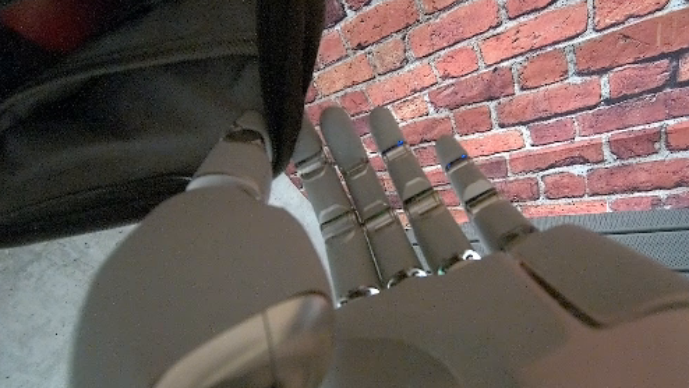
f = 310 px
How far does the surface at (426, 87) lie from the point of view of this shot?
Around 28.5 inches.
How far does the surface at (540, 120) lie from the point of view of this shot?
Around 25.5 inches.
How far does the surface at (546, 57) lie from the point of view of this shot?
Around 22.7 inches.
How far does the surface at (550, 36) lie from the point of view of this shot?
Around 21.7 inches.
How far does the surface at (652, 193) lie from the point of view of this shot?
Around 24.3 inches.
